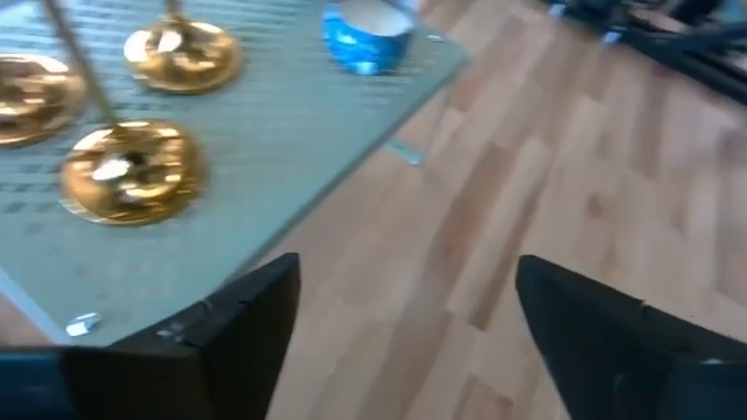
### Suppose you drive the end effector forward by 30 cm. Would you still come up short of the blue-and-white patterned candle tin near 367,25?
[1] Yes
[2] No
2

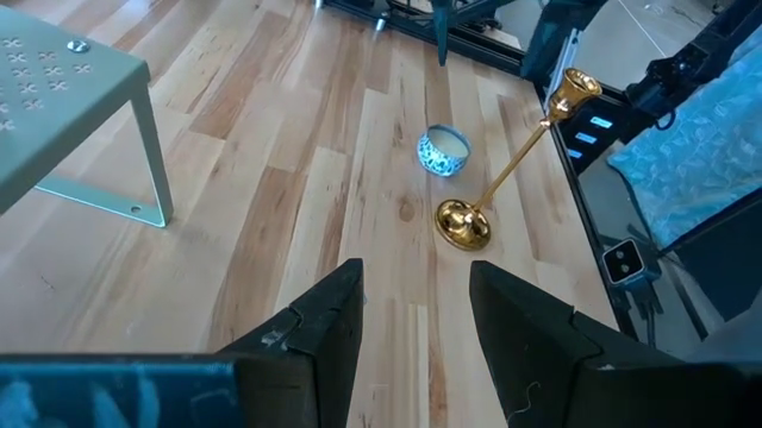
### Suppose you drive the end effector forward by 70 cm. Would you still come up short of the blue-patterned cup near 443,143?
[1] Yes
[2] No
2

